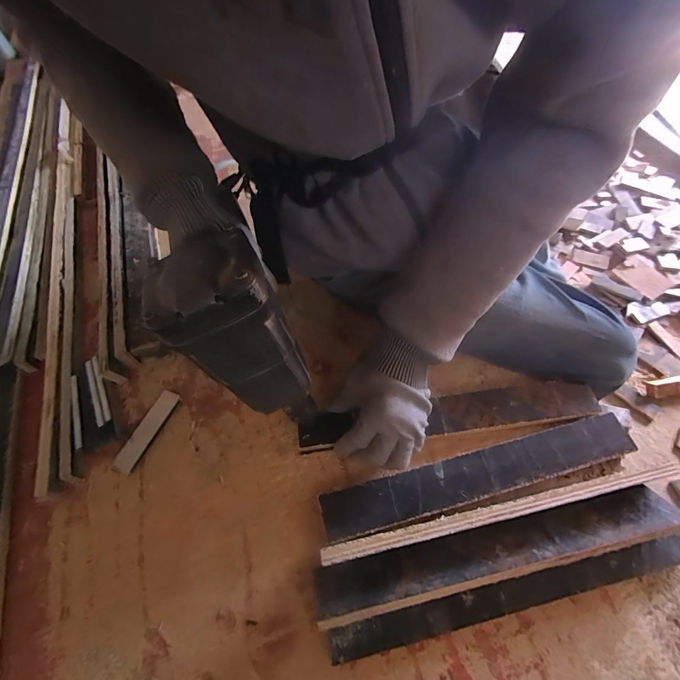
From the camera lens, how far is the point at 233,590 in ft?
1.11

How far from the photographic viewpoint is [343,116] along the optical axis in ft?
0.69

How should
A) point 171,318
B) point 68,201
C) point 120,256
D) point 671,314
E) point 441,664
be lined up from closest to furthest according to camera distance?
point 171,318, point 441,664, point 120,256, point 68,201, point 671,314

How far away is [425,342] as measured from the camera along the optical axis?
0.34 m

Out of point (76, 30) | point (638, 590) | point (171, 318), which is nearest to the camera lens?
point (171, 318)

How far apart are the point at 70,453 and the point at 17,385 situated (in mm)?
151

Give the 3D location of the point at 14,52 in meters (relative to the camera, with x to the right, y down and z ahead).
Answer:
(-1.045, -0.921, 1.089)

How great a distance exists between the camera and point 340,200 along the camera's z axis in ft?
1.15

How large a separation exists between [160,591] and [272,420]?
0.650 ft

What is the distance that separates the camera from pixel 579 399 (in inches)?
16.81

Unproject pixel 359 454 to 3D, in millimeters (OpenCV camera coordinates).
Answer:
(21, 123, 365)

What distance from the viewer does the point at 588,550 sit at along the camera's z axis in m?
0.33

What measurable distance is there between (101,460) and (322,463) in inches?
10.35

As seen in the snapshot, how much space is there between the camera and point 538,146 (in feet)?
0.83

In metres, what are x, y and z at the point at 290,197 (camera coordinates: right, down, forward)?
(-0.051, -0.146, 0.348)

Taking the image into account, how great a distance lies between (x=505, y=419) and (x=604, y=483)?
0.11m

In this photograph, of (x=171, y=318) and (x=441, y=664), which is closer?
(x=171, y=318)

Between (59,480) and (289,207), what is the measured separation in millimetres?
395

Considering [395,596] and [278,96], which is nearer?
[278,96]

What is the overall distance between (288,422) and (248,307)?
0.26 metres

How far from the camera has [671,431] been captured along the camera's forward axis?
3.415 feet

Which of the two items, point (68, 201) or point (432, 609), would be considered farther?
point (68, 201)

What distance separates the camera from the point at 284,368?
0.26 meters
